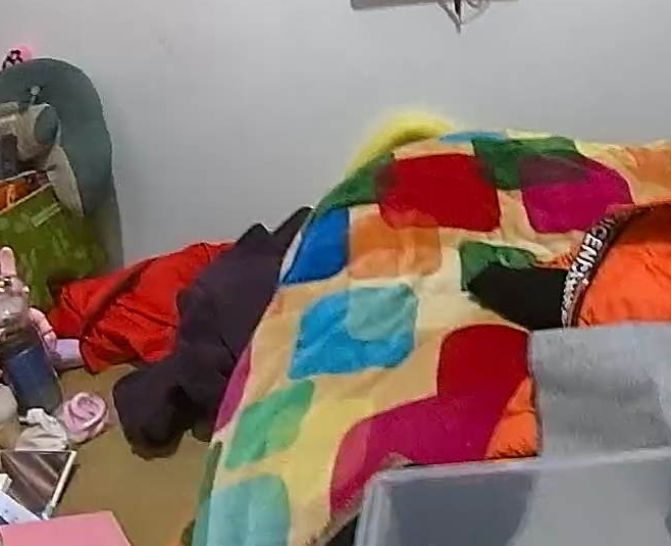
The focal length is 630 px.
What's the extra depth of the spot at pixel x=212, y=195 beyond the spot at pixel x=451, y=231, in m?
approximately 1.08m
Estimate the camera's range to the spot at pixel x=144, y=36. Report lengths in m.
approximately 1.65m
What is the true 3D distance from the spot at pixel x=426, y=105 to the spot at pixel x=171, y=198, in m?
approximately 0.78m
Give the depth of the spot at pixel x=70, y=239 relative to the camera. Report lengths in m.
approximately 1.67m
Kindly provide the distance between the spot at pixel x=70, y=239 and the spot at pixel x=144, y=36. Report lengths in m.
approximately 0.58m
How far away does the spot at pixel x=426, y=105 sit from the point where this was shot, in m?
approximately 1.64m
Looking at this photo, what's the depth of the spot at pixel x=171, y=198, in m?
approximately 1.85m
